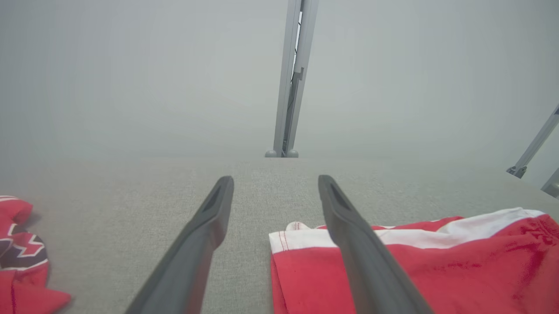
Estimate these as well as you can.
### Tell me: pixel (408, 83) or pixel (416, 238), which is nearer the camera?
pixel (416, 238)

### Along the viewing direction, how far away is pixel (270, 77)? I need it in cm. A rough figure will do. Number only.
60

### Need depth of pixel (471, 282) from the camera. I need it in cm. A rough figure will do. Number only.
17

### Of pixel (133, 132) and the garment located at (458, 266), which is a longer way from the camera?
pixel (133, 132)

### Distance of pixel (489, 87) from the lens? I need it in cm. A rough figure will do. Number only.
67

